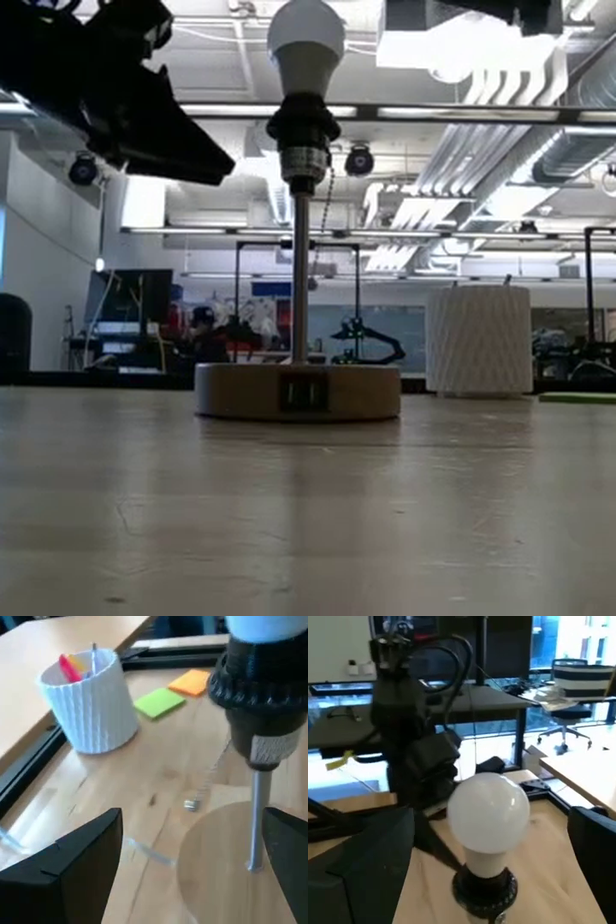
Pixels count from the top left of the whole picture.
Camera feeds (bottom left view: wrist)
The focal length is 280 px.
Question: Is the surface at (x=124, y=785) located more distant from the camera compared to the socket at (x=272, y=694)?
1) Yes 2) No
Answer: 1)

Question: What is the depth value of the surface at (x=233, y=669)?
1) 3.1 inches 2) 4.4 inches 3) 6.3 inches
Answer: 2)

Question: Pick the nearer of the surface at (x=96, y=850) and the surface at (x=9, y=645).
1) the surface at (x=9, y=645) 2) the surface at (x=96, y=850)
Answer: 2)

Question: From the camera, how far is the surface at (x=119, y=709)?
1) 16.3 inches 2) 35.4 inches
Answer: 1)

